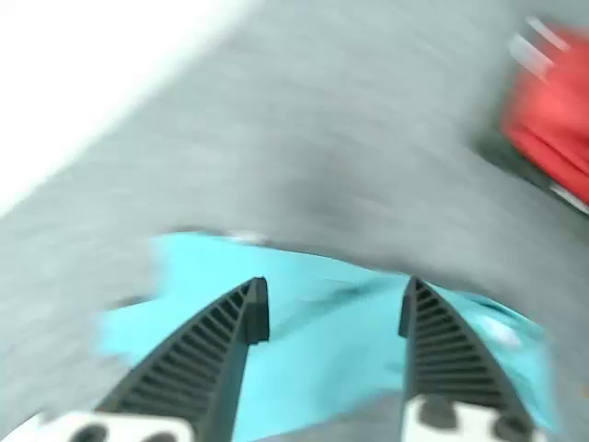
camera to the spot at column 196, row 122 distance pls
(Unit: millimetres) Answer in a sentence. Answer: Seen from the camera, the spot at column 196, row 122 lies at a depth of 418 millimeters.
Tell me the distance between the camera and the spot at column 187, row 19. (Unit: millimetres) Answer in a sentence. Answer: The distance from the camera to the spot at column 187, row 19 is 413 millimeters.
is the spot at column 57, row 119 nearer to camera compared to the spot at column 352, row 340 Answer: nope
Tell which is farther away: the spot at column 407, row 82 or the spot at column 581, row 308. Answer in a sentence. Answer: Of the spot at column 407, row 82 and the spot at column 581, row 308, the one farther from the camera is the spot at column 407, row 82.
